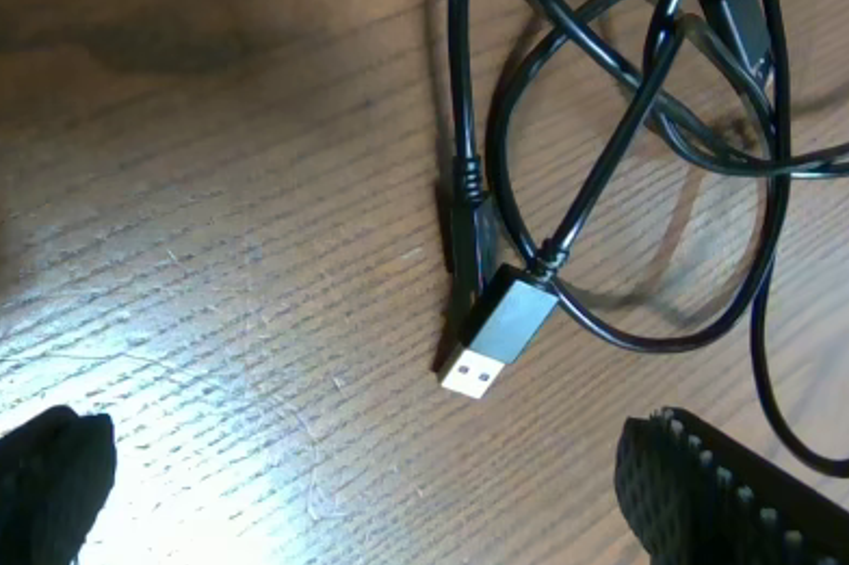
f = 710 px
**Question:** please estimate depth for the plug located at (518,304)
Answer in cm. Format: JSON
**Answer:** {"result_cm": 16.4}

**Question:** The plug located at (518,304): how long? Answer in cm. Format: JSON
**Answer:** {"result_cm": 3.4}

